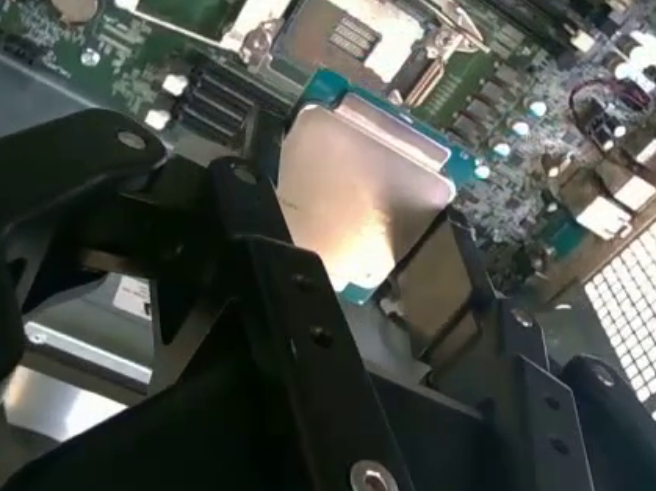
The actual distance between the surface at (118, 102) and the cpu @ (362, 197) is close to 207 millimeters.
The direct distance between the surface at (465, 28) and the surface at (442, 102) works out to 37 millimeters.
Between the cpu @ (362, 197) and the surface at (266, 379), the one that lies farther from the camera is the cpu @ (362, 197).
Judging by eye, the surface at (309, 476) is 62 millimeters from the camera.
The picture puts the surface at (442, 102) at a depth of 297 millimeters.
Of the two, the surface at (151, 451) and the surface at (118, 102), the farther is the surface at (118, 102).
